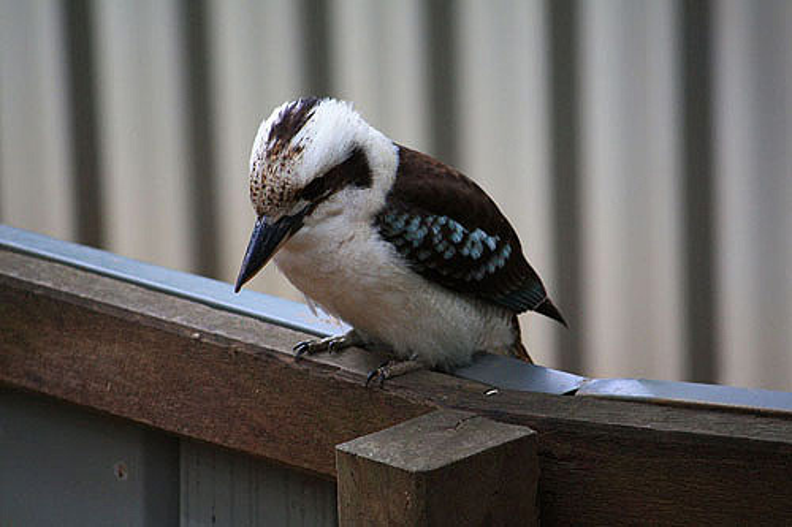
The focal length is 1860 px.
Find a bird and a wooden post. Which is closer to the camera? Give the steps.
Bird: pixel (387, 242), depth ≈ 132.3 cm
Wooden post: pixel (439, 473), depth ≈ 100.0 cm
Depths: 100.0 < 132.3
Answer: wooden post
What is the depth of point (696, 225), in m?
1.750
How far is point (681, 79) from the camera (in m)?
1.720
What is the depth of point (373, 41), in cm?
181.7
